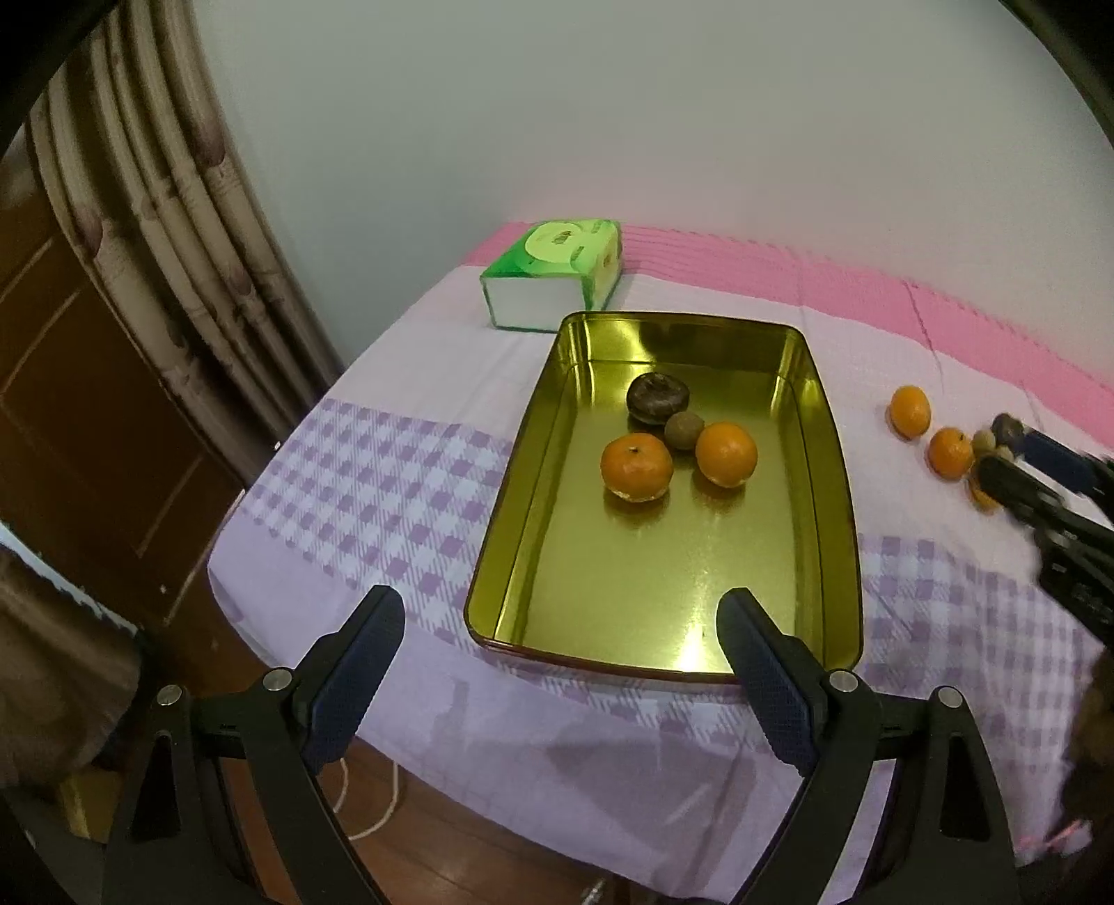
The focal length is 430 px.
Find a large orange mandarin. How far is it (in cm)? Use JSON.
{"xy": [636, 463], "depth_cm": 23.3}
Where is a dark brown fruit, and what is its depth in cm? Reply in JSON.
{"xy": [655, 394], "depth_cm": 27.5}
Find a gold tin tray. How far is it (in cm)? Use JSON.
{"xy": [590, 579], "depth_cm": 23.0}
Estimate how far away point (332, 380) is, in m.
1.06
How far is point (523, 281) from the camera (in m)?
0.34
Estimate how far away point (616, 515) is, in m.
0.25
